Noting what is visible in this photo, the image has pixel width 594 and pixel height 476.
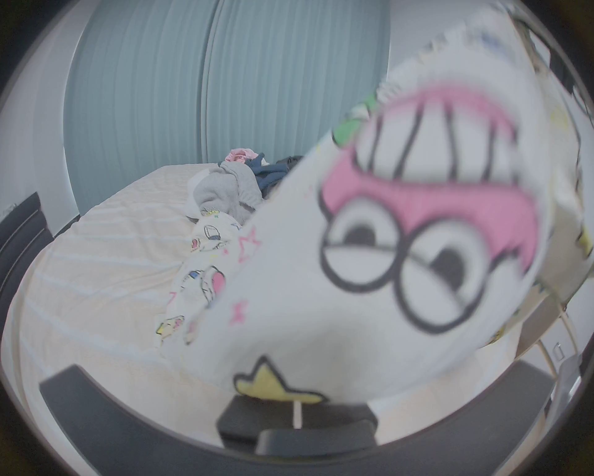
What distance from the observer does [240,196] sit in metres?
0.34

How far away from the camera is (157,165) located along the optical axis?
1.06 metres

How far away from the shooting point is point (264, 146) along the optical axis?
128.2 centimetres

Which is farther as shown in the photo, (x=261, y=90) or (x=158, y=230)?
(x=261, y=90)

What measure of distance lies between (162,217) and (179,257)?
207 millimetres

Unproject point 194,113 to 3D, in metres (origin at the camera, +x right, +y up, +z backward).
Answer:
(-0.814, 0.994, -0.942)

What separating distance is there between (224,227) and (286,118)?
1.40m

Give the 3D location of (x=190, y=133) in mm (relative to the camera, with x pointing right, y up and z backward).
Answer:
(-869, 856, -1027)

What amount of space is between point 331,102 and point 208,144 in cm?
116.4

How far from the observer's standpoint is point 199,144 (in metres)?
1.10

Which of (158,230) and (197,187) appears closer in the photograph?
(158,230)

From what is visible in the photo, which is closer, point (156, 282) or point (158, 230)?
point (156, 282)

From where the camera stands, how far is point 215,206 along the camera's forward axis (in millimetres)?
317

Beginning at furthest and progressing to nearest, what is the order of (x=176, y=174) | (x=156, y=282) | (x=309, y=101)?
1. (x=309, y=101)
2. (x=176, y=174)
3. (x=156, y=282)

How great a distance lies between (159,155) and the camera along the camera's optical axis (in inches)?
40.19

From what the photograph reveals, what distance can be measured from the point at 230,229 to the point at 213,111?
4.458ft

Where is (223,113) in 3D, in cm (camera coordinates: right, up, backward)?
(-58.5, 99.6, -101.9)

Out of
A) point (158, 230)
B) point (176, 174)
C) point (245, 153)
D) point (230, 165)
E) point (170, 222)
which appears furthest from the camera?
point (176, 174)

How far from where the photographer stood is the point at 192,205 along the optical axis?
0.31 m

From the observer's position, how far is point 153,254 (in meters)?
0.20

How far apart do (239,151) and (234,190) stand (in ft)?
0.83

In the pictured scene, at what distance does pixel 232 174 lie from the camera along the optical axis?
14.30 inches

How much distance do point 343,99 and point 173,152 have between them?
1625 mm
